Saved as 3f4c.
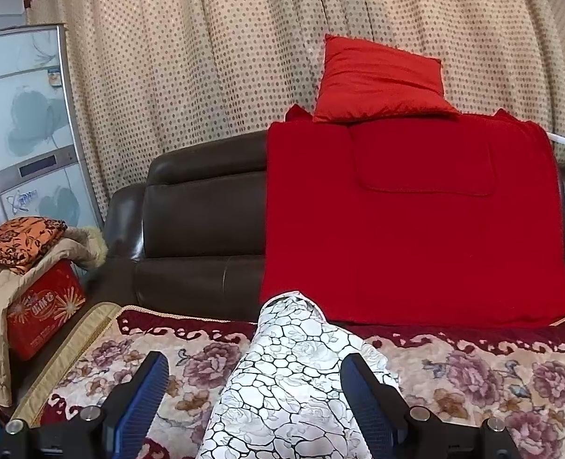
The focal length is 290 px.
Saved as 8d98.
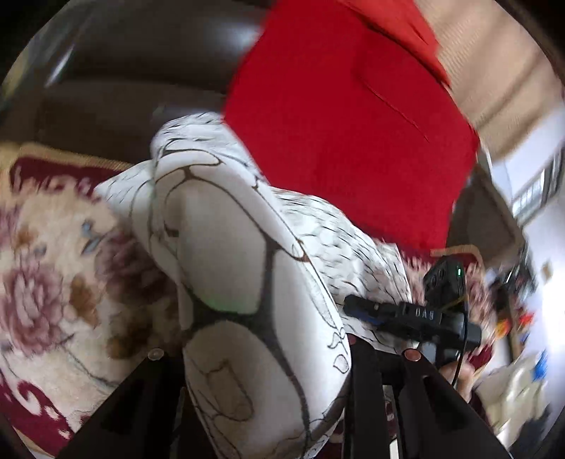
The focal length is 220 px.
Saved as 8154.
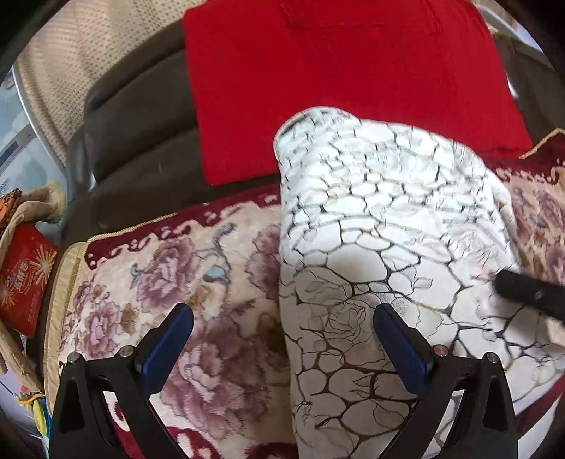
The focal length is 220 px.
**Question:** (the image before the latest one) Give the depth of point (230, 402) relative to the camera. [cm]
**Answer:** Point (230, 402) sits about 5.5 centimetres away.

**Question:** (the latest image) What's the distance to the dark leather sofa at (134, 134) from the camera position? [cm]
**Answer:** The depth is 42.3 centimetres.

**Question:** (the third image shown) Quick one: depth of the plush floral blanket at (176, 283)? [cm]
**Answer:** I'd say 28.0 centimetres.

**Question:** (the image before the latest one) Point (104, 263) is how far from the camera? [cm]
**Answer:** Looks like 11.1 centimetres.

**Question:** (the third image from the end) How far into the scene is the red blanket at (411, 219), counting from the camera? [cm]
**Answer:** Depth: 66.9 centimetres.

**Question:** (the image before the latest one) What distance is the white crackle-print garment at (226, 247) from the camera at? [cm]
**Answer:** Depth: 6.4 centimetres.

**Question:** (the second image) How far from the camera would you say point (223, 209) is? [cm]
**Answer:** 6.7 centimetres.

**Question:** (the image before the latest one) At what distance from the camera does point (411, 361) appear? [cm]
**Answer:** About 6.7 centimetres from the camera.

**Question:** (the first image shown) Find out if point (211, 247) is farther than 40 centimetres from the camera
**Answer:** Yep.

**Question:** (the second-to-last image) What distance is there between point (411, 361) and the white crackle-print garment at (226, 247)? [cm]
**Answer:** My estimate is 8.4 centimetres.

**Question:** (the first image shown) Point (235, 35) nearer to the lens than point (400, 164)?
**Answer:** Nope.

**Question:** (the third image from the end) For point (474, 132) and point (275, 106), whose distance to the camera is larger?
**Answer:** Point (275, 106) is further away.

